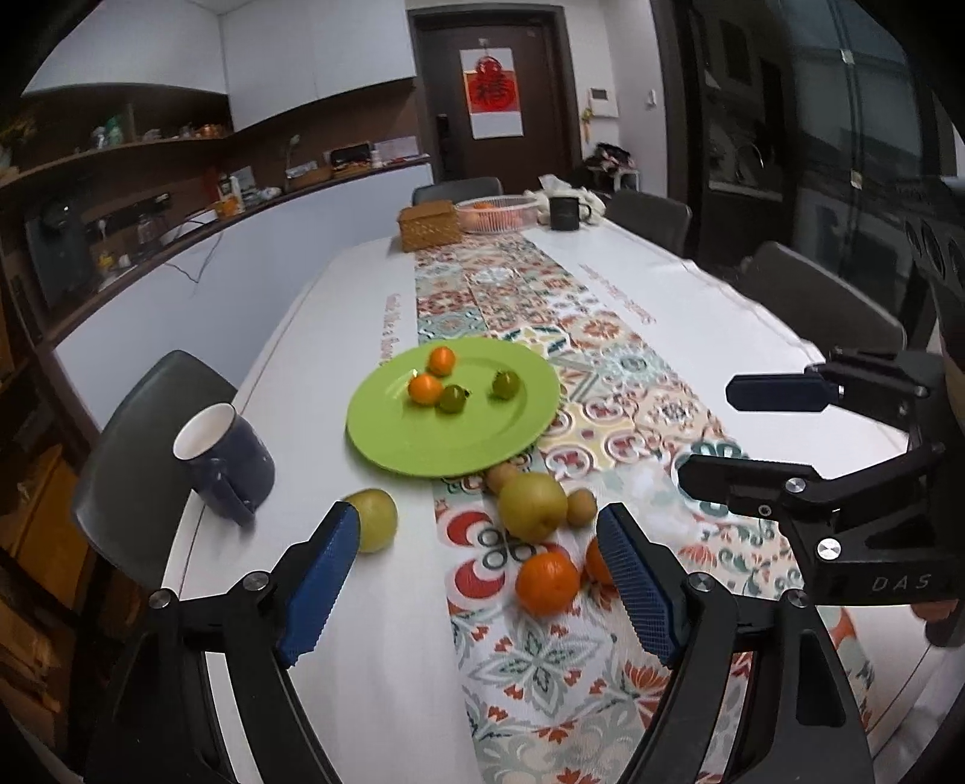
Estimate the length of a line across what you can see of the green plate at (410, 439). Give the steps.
Actual size ≈ 21.4 cm
Opposite edges: (347, 422), (559, 394)
Apparent size = √((559 - 347)² + (422 - 394)²) = 214 px
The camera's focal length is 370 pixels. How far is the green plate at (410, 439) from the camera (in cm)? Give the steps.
Depth = focal length × actual size / apparent size = 370 × 21.4 / 214 = 37.0 cm
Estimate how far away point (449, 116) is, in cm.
178.9
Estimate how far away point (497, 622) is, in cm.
21.5
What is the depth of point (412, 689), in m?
0.18
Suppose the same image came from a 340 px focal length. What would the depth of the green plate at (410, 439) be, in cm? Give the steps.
Depth = focal length × actual size / apparent size = 340 × 21.4 / 214 = 34.0 cm
